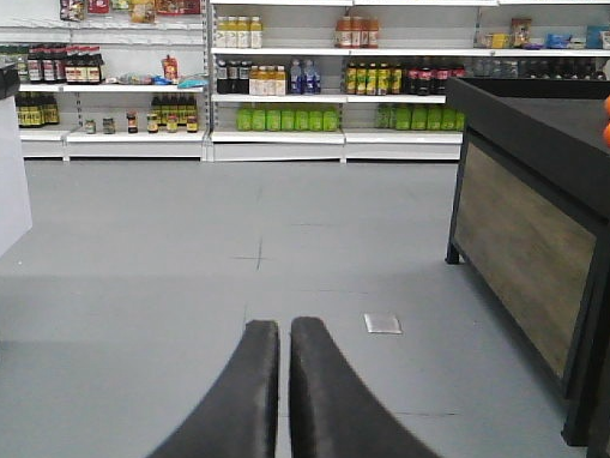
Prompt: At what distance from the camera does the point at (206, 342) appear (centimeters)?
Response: approx. 189.5 cm

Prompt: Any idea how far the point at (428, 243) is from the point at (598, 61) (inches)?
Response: approx. 89.8 in

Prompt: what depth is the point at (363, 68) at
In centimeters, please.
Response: approx. 390.6 cm

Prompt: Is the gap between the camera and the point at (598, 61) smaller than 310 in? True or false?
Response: true

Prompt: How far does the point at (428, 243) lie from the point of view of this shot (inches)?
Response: approx. 106.3 in

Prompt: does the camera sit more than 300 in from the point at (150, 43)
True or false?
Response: false

